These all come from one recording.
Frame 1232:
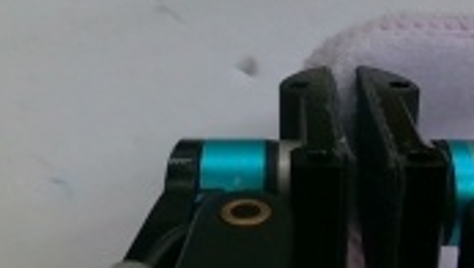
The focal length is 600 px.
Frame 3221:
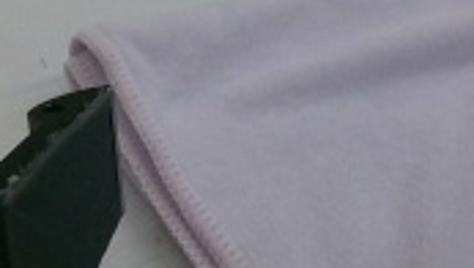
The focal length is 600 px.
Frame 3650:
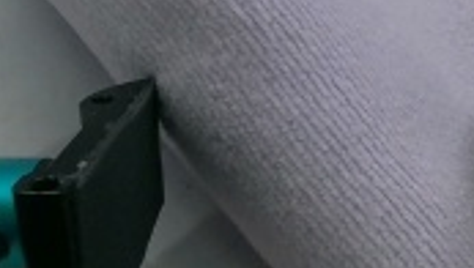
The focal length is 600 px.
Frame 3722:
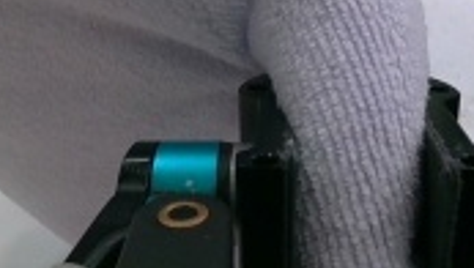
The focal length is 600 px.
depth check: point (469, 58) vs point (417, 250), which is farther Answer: point (469, 58)
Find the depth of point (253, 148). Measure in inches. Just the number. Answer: 3.1
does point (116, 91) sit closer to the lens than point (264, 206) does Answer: No.
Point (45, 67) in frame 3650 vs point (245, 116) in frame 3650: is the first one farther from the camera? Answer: Yes.
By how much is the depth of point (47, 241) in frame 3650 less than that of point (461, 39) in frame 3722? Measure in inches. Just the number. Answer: 14.0
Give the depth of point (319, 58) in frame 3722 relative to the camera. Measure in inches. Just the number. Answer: 3.3
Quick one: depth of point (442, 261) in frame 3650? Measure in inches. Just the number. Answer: 3.1
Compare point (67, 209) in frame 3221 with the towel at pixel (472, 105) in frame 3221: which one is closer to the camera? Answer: point (67, 209) in frame 3221
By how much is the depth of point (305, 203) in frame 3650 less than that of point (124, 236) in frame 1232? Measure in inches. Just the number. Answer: 2.5
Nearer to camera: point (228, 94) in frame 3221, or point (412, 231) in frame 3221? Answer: point (412, 231) in frame 3221
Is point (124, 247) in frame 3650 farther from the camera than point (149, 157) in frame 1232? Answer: No.
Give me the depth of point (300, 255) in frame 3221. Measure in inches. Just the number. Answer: 6.9
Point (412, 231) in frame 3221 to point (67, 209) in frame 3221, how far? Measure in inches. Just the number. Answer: 5.1
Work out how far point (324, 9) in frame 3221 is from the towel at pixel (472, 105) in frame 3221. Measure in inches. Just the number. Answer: 3.2
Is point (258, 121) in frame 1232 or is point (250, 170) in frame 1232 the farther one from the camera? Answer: point (258, 121) in frame 1232
